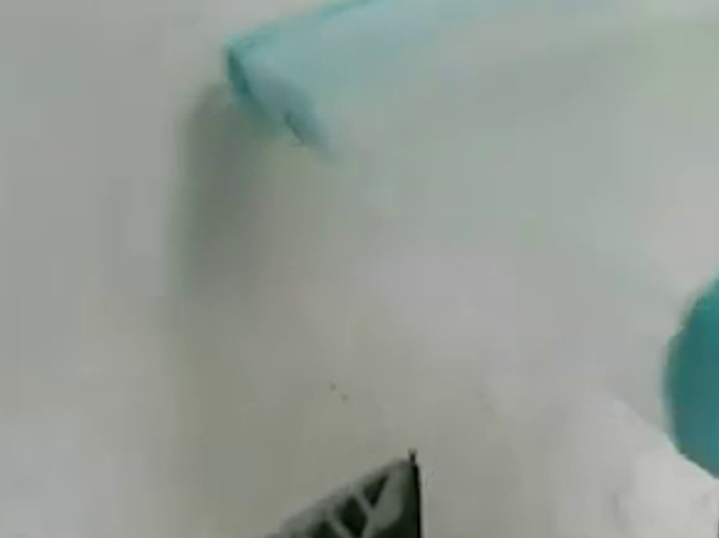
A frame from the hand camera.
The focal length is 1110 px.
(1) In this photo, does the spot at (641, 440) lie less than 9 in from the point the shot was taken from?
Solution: nope
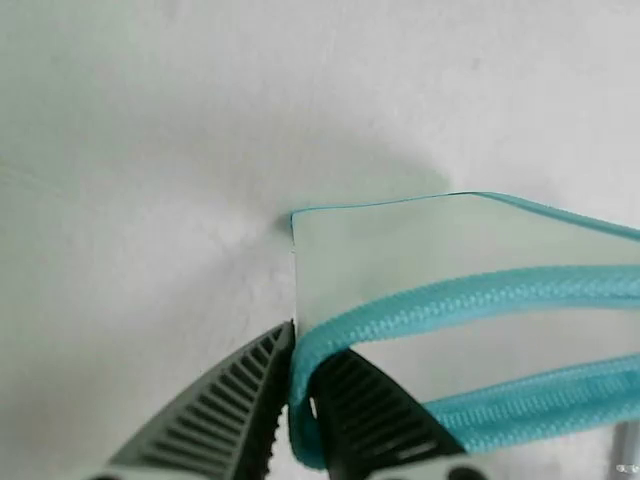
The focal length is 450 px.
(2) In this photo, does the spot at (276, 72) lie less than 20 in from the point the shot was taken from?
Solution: yep
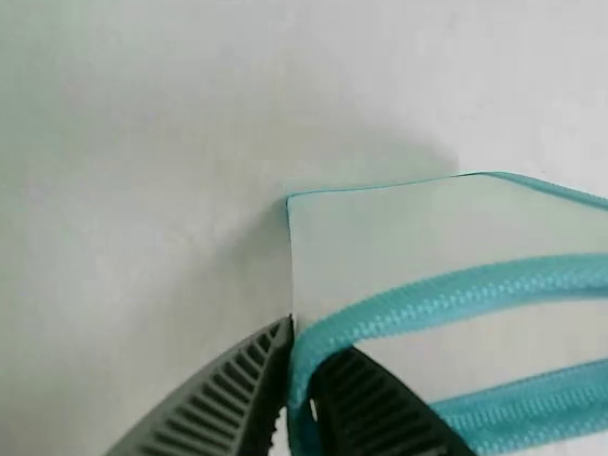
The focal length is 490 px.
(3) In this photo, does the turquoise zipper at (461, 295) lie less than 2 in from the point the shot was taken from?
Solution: nope
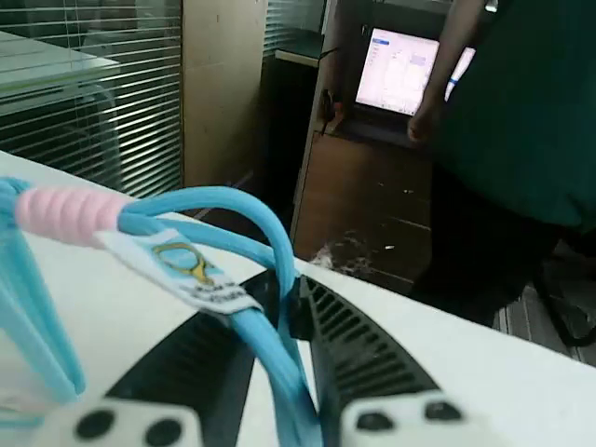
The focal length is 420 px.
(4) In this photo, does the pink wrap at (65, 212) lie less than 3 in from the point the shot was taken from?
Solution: nope
